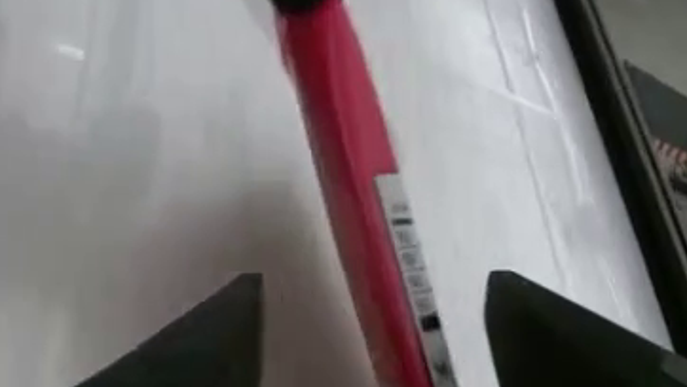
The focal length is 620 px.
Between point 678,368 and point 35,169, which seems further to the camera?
point 35,169

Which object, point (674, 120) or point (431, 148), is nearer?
point (431, 148)

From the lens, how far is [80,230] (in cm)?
15.9

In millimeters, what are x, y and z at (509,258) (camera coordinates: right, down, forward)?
(68, 27, 258)

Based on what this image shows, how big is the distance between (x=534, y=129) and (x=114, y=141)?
21.4 centimetres

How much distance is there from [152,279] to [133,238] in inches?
0.50

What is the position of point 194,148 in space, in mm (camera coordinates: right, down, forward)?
(-47, -14, 191)

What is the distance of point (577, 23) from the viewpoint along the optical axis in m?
0.391

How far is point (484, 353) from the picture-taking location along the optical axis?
225 millimetres

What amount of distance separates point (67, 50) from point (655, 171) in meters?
0.299

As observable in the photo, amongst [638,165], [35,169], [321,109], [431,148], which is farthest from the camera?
[638,165]

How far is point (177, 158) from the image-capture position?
18.6cm

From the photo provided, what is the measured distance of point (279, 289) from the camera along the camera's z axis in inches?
7.33

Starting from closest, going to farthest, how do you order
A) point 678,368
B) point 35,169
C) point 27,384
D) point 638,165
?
1. point 678,368
2. point 27,384
3. point 35,169
4. point 638,165

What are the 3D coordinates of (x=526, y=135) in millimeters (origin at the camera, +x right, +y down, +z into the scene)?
(90, -29, 309)

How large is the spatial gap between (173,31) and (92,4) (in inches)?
1.08

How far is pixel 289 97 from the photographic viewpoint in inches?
8.87

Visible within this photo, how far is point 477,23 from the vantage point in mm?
331

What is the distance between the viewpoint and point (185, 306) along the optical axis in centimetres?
16.6

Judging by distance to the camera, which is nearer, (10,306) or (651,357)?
(651,357)

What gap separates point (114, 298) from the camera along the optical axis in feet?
0.511

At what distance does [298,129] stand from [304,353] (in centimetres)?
8.1

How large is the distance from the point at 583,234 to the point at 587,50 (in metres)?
0.140
